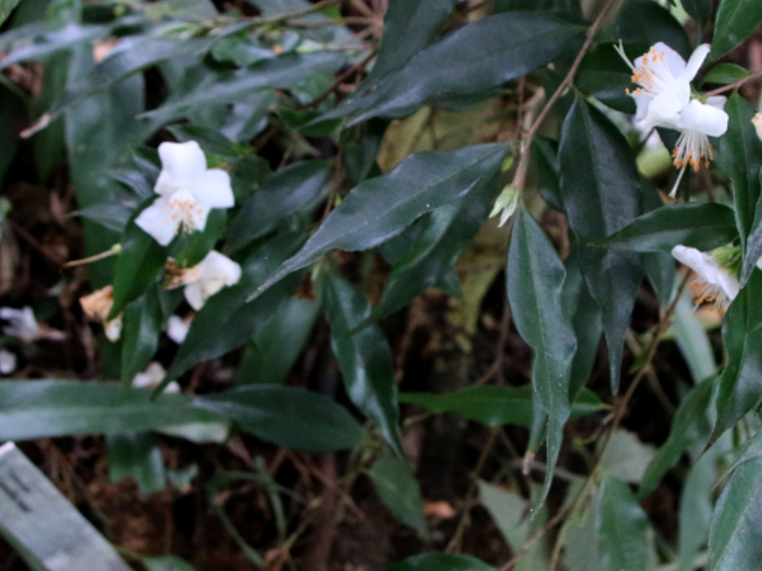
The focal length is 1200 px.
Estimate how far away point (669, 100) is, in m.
0.39
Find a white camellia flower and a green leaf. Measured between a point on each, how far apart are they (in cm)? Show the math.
White camellia flower: pixel (676, 103), depth: about 39.4 cm
Green leaf: pixel (542, 330), depth: about 40.4 cm
Gap across the image: about 8.8 cm
Depth gap = 40.4 - 39.4 = 1.0 cm
Straight-line distance = sqrt(gap across the image^2 + depth gap^2) = sqrt(8.8^2 + 1.0^2) = 8.9 cm
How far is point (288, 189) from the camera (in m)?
0.52
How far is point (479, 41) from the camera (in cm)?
45.4
